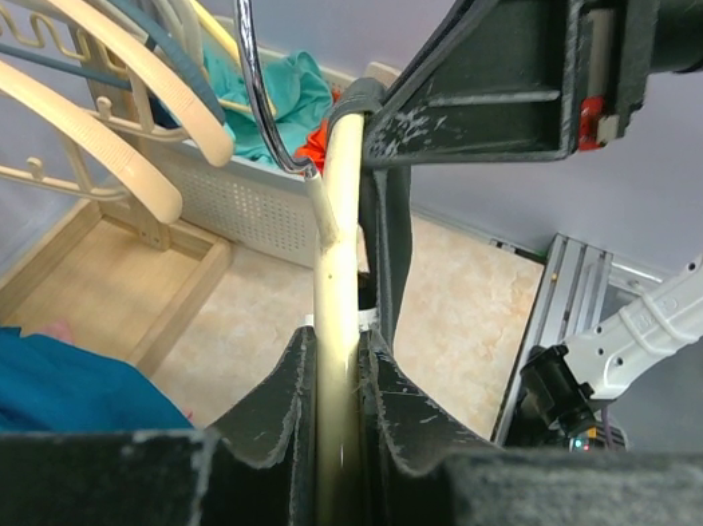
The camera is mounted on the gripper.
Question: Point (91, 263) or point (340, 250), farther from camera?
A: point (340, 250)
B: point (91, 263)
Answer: B

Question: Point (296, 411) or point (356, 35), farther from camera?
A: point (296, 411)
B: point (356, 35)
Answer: B

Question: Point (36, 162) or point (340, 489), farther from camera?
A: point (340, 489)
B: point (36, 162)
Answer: B

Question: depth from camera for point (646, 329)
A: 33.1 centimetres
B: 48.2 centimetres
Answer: B

